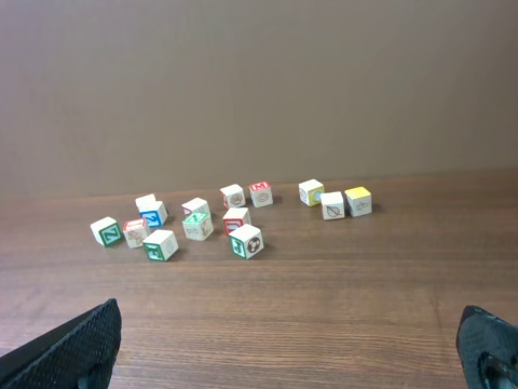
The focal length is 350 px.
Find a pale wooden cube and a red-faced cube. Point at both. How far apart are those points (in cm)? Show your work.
Pale wooden cube: at (245, 237), depth ≈ 44.3 cm
Red-faced cube: at (235, 217), depth ≈ 48.9 cm
Gap across the image ≈ 2.9 cm
Depth gap = 48.9 - 44.3 = 4.6 cm
Distance = √(gap across the image² + depth gap²) = √(2.9² + 4.6²) = 5.4 cm
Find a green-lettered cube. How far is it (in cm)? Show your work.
Location: (106, 230)
Opposite edges: (102, 220), (112, 244)
Apparent span = √((112 - 102)² + (244 - 220)²) = 26 px
Actual span ≈ 3.9 cm
Distance from the camera = focal length × actual span / apparent span = 350 × 3.9 / 26 = 52.5 cm
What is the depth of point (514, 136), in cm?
56.5
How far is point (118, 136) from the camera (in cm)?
65.4
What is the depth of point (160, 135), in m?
0.642
